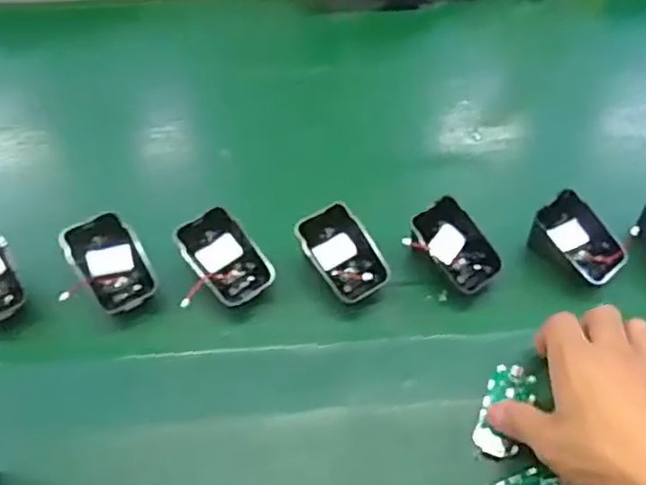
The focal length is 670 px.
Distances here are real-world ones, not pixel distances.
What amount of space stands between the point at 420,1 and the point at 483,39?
3.94 inches

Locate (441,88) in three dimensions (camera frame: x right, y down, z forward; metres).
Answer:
(0.135, -0.169, 0.765)

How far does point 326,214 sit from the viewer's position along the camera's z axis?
1.576ft

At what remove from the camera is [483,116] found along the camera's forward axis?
2.561 feet

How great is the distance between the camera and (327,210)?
0.48 meters

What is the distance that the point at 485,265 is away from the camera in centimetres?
48.3

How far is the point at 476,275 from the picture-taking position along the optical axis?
0.48 m

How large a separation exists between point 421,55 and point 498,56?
0.286 ft

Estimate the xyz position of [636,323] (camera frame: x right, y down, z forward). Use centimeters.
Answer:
(19.7, 5.1, 40.6)

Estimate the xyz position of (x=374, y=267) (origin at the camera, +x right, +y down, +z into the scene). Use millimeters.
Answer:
(37, 19, 475)

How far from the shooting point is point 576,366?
35.7 cm

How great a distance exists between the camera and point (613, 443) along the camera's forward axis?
0.32m

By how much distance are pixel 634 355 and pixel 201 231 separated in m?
0.30

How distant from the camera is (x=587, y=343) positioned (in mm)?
380

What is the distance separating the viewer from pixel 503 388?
0.43 metres
